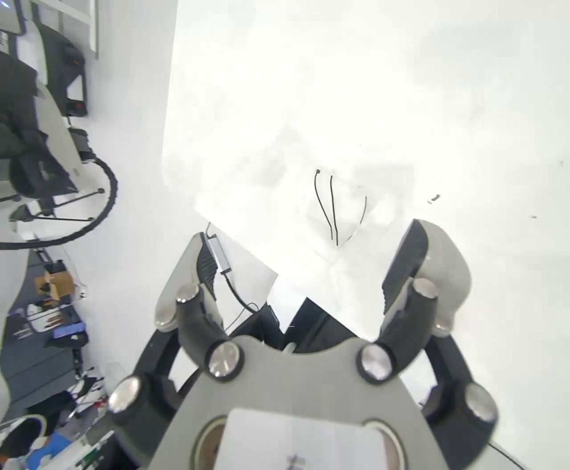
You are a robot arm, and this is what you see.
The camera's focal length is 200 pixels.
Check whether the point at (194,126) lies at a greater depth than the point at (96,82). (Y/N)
N.
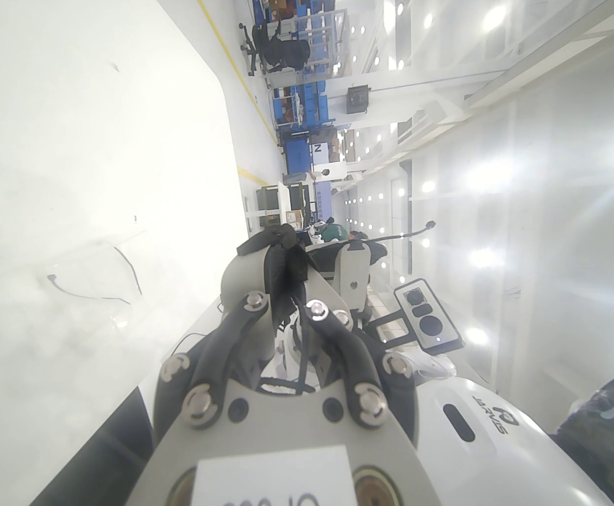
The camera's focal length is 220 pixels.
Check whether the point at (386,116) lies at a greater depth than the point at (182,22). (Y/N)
Y.
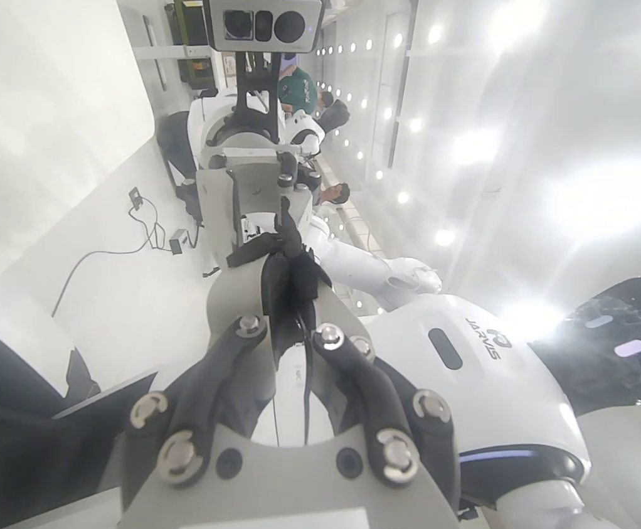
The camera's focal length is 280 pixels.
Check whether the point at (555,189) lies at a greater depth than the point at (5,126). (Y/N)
Y.
